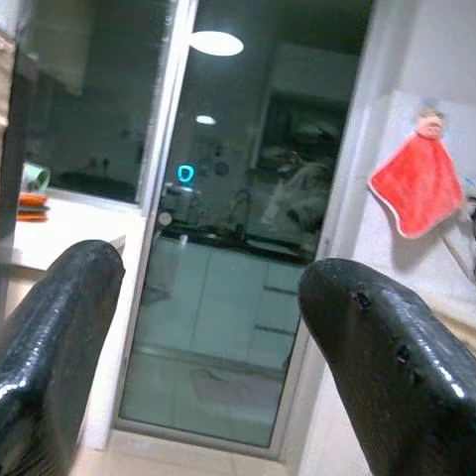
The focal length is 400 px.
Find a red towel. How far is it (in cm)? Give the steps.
Position in the image: (415, 182)
Opposite edges: (396, 150), (443, 219)
Apparent size = √((443 - 396)² + (219 - 150)²) = 83 px
True size ≈ 20.8 cm
Depth = focal length · true size / apparent size = 400 · 20.8 / 83 = 100.2 cm
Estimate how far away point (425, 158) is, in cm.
100.0
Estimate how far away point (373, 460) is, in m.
0.072
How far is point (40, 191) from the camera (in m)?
1.079
